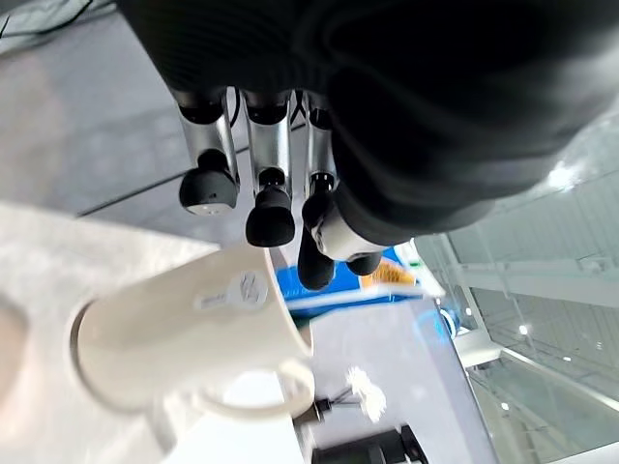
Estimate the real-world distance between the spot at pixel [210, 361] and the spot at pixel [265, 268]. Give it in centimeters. 6.7cm
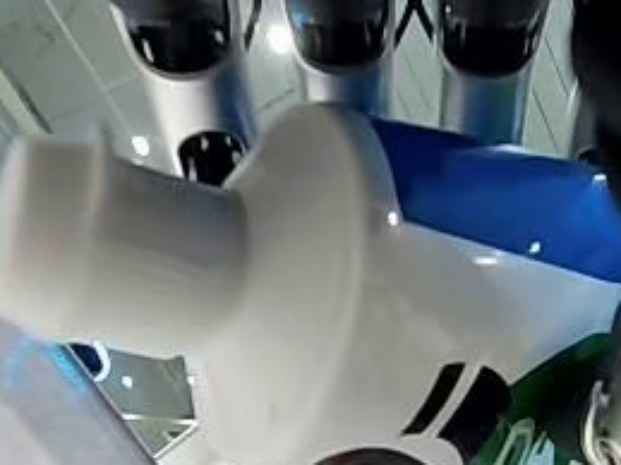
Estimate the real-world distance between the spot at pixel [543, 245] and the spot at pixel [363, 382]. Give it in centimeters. 3.1cm
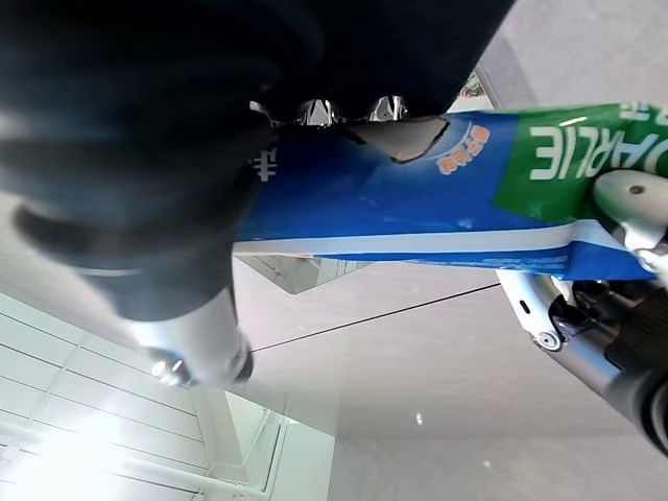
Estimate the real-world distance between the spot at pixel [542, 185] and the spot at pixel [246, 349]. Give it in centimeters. 11.9cm
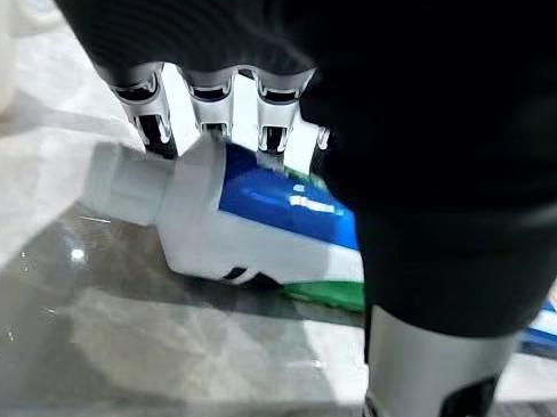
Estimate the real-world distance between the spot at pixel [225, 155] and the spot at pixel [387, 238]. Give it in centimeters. 9.3cm
